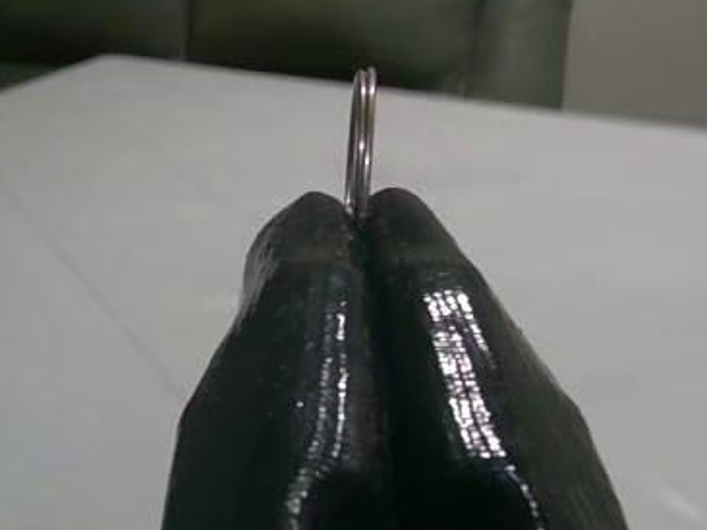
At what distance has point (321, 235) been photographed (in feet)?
0.268

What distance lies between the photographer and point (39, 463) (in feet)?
0.814

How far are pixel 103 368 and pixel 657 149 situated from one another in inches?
27.75

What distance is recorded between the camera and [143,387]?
0.954 feet

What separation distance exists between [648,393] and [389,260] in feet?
0.888

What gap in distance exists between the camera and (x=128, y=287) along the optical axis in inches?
14.28

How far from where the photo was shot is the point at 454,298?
7.2 centimetres

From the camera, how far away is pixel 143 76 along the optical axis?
817mm

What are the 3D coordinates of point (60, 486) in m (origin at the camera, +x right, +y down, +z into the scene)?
(-0.089, 0.066, 0.239)

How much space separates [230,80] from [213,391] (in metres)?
0.799

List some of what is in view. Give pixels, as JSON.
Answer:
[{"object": "key ring", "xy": [360, 142]}]

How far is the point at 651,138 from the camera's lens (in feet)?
2.893

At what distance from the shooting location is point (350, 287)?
0.239 feet

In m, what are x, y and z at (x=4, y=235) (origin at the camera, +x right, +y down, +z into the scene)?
(-0.185, -0.016, 0.403)
